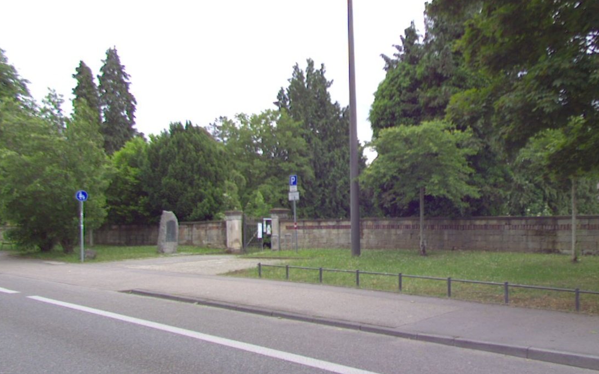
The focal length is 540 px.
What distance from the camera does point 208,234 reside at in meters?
29.6

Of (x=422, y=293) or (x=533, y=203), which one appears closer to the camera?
(x=422, y=293)

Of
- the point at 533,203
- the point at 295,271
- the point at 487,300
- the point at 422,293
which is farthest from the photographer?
the point at 533,203

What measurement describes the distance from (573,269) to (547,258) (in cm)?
218

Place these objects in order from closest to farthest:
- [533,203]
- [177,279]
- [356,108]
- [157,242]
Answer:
1. [177,279]
2. [356,108]
3. [157,242]
4. [533,203]

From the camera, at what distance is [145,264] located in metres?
19.9

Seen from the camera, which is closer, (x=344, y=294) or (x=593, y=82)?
(x=593, y=82)

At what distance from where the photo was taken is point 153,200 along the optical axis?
105ft

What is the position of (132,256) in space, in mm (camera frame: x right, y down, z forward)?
(-7198, 2972, 24547)

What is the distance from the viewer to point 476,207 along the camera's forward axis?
65.2 ft

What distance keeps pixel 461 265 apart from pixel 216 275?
6576 millimetres

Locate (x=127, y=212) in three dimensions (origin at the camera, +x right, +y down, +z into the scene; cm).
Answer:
(-995, 151, 3308)

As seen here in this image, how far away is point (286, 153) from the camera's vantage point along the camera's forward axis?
211 feet

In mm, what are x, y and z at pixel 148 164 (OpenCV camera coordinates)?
(-8133, -1119, 30928)

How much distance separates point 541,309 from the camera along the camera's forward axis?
7.79 m

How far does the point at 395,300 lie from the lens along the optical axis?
30.2ft

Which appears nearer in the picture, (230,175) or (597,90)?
(597,90)

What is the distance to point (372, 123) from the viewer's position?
23.0 metres

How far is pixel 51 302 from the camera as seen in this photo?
398 inches

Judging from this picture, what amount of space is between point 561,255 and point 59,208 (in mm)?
20434

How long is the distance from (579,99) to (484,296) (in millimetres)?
3551

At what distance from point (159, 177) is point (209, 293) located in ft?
70.6

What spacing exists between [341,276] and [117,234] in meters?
26.3
